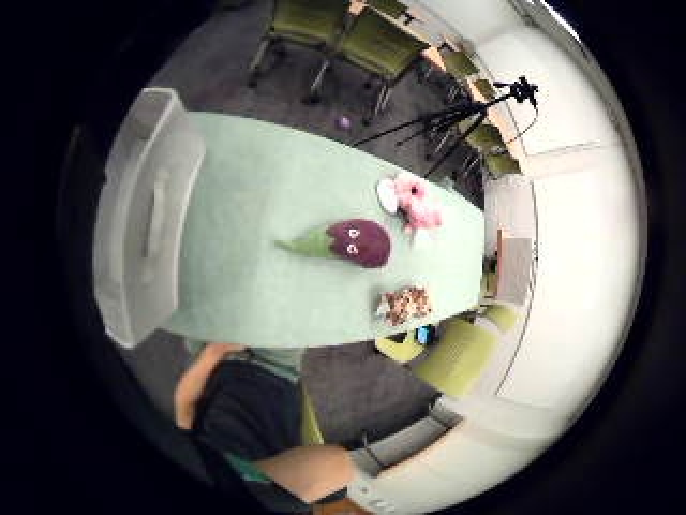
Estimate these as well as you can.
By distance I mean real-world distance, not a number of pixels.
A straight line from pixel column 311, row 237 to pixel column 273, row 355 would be 16.7in long.
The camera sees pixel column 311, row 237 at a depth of 10.9in.
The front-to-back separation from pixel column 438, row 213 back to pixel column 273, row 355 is 2.4in.
